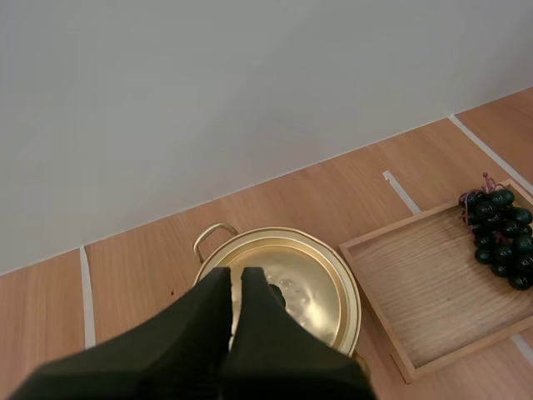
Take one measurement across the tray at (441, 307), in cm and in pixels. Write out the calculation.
Real size ~ 16.0 cm
Opposite edges: (412, 216), (473, 350)
Size in the image = sqrt((473 - 412)**2 + (350 - 216)**2) = 147 px
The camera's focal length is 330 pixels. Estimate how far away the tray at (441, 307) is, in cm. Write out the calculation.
Distance from the camera = focal length * real size / size in the image = 330 * 16.0 / 147 = 35.9 cm
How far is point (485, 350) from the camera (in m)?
0.343
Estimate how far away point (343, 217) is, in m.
0.449
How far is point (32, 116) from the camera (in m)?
0.288
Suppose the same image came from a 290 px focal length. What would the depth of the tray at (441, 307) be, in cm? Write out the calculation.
Distance from the camera = focal length * real size / size in the image = 290 * 16.0 / 147 = 31.6 cm
